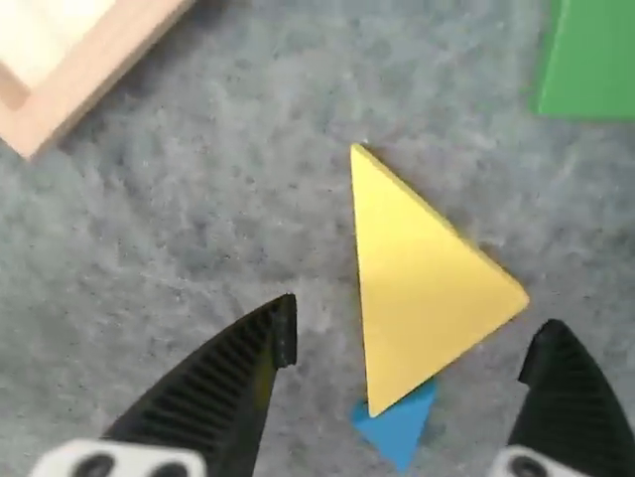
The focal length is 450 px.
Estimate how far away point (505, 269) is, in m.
0.147
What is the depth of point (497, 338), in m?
0.160
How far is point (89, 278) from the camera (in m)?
0.159
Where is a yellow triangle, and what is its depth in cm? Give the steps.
Pixel: (417, 288)
Opposite edges: (359, 280), (503, 269)
Span in pixels = sqrt((503 - 359)^2 + (280 - 269)^2) = 144 px
Physical span: about 4.5 cm
Distance = focal length * physical span / span in pixels = 450 * 4.5 / 144 = 14.1 cm
